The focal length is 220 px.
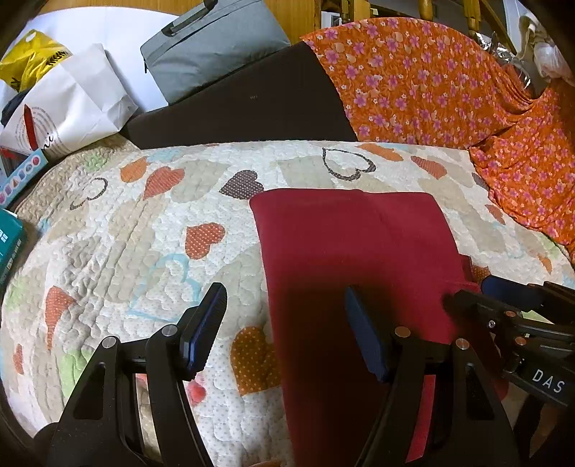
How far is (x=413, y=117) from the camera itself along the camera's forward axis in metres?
0.456

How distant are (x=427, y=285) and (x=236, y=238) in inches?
8.68

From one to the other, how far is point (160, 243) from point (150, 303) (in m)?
0.095

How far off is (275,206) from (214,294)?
131 millimetres

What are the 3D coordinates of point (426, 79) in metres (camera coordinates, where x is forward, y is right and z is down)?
(0.375, 0.366, -0.404)

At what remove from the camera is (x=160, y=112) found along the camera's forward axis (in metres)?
0.467

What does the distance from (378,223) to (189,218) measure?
0.834 ft

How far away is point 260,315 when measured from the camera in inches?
7.88

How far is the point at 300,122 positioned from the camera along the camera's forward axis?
491 millimetres

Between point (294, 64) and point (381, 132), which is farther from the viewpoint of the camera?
point (381, 132)

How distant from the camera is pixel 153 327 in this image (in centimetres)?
18.4

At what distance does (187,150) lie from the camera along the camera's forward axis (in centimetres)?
45.6

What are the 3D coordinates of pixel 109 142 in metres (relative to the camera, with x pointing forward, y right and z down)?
(0.464, -0.528, -0.280)

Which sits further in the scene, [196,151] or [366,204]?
[196,151]

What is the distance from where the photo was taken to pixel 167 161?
1.364 ft

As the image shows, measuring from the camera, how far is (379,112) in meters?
0.465

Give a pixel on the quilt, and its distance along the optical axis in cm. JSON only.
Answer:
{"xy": [125, 233], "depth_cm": 27.5}

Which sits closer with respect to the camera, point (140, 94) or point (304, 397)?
point (304, 397)
